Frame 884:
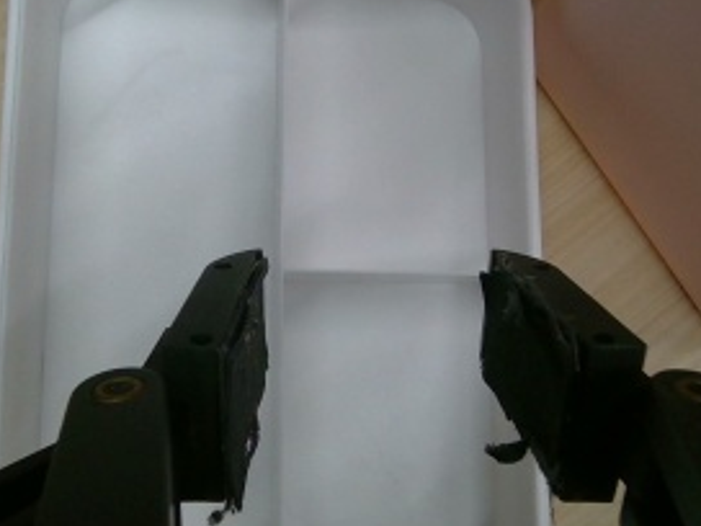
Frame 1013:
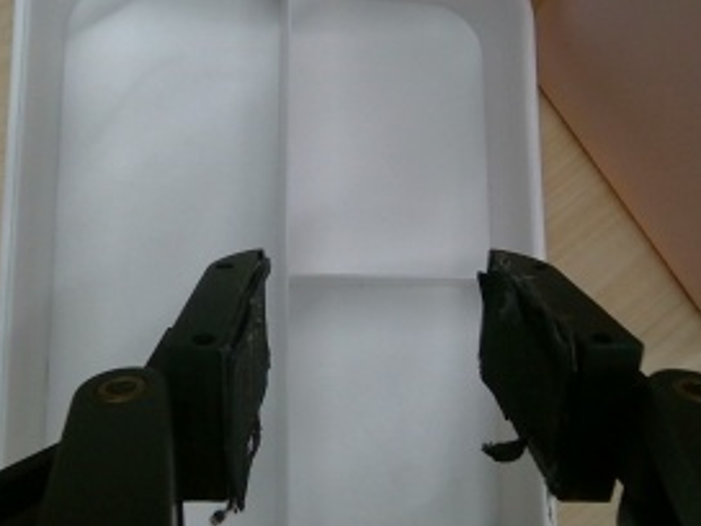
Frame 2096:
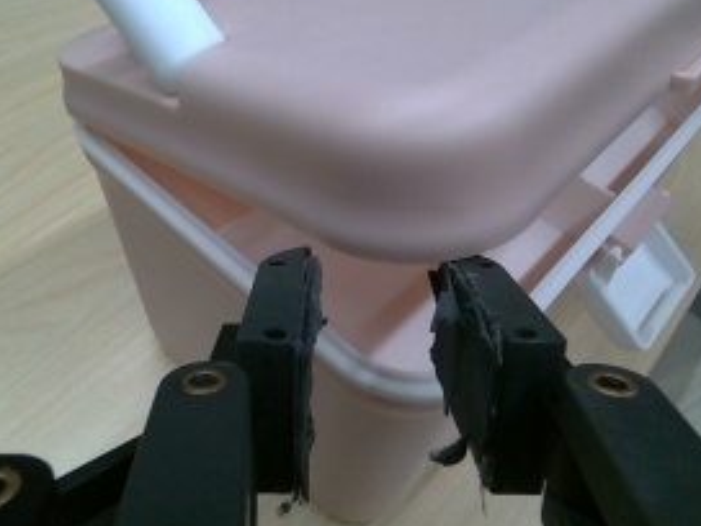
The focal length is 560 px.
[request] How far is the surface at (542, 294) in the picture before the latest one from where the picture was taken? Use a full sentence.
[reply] The camera sees the surface at (542, 294) in the picture before the latest one at a depth of 89 mm.
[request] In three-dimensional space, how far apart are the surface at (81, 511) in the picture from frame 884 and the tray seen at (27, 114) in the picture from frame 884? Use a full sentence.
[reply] A straight line from the surface at (81, 511) in the picture from frame 884 to the tray seen at (27, 114) in the picture from frame 884 would be 156 mm long.
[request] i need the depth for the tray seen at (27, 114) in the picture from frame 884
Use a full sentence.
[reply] From the lens, the tray seen at (27, 114) in the picture from frame 884 is about 170 mm away.
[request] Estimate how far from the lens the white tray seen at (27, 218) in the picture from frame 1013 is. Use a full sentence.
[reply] The white tray seen at (27, 218) in the picture from frame 1013 has a depth from the camera of 161 mm.
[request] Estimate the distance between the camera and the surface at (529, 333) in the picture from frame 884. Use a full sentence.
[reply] The surface at (529, 333) in the picture from frame 884 has a depth from the camera of 89 mm.
